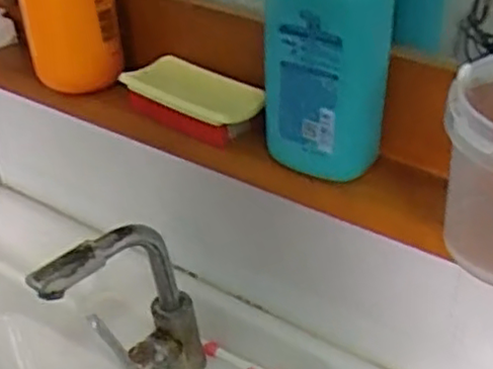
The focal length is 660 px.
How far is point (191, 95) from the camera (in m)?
0.604
